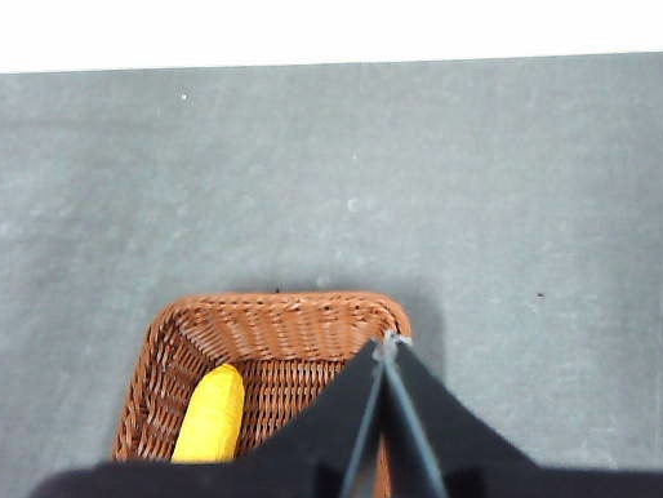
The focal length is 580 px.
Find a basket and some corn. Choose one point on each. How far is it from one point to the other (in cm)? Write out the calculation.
Basket: at (276, 320), depth ≈ 43.5 cm
Corn: at (213, 417), depth ≈ 40.0 cm
Gap across the image ≈ 7.1 cm
Depth gap = 43.5 - 40.0 = 3.5 cm
Distance = sqrt(gap across the image^2 + depth gap^2) = sqrt(7.1^2 + 3.5^2) = 7.9 cm
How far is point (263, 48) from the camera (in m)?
0.63
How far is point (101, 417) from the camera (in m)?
0.46
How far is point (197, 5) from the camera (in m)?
0.59
